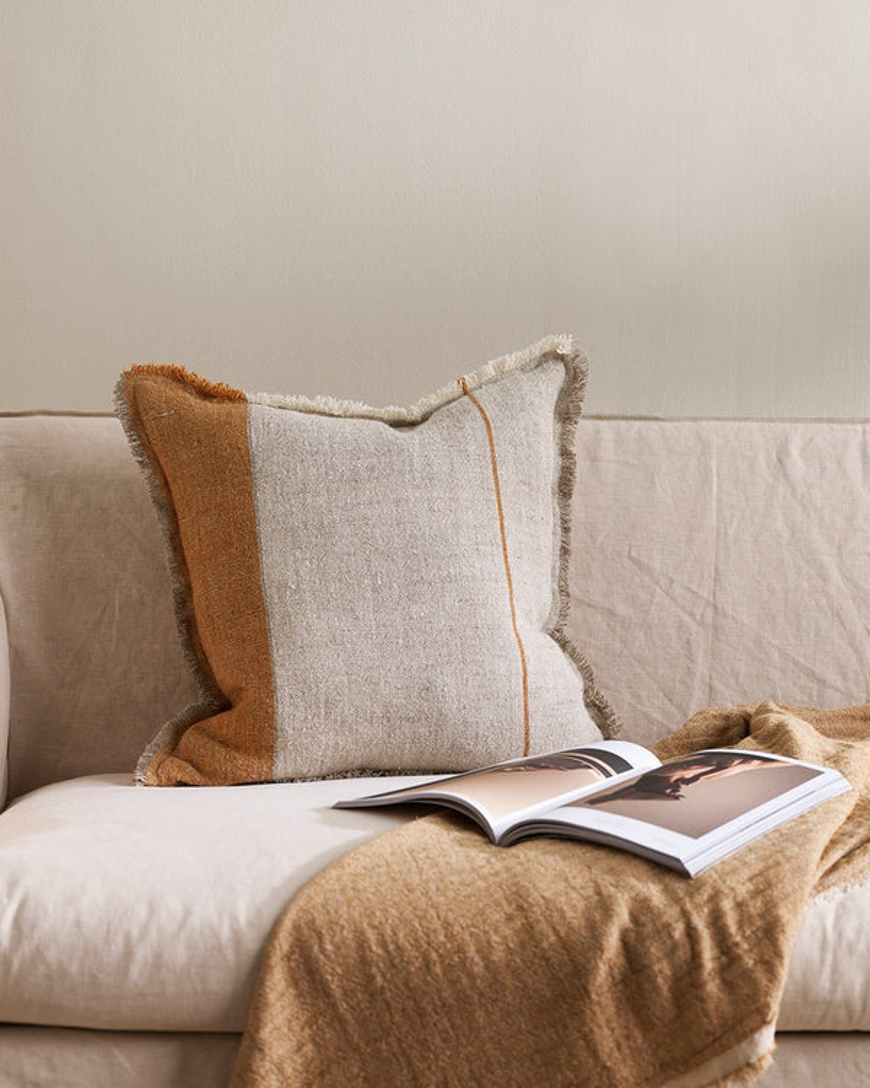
Please, the length of the open magazine, in metres? Tell me briefly.
Answer: Around 0.45 m, longest side.
Could a parallel gripper set to 0.2 m close around the cushion near (369,572)?
Answer: No
What's the distance from my viewpoint to the cushion near (369,572), in metres? Tell me briefly.
Answer: It's roughly 1.78 m from the lens.
If I'm looking through this camera, how far away is the open magazine, in metres? Tell me briefly.
Answer: Its depth is about 1.51 m.
